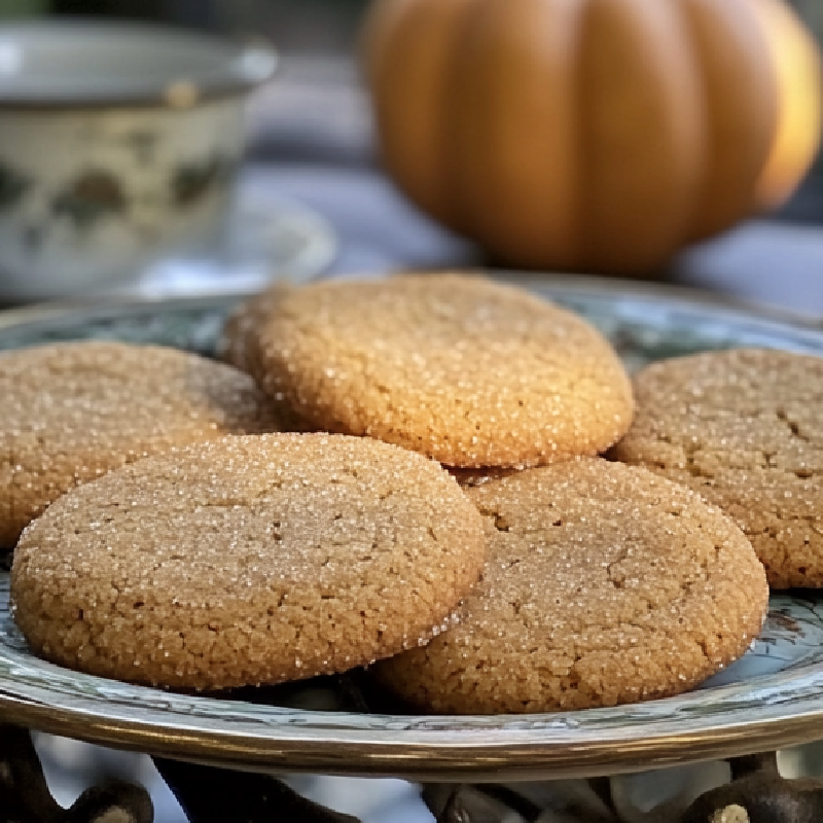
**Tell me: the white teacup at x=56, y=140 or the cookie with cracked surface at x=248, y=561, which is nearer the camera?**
the cookie with cracked surface

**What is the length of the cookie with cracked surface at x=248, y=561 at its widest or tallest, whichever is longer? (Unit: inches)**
3.0 in

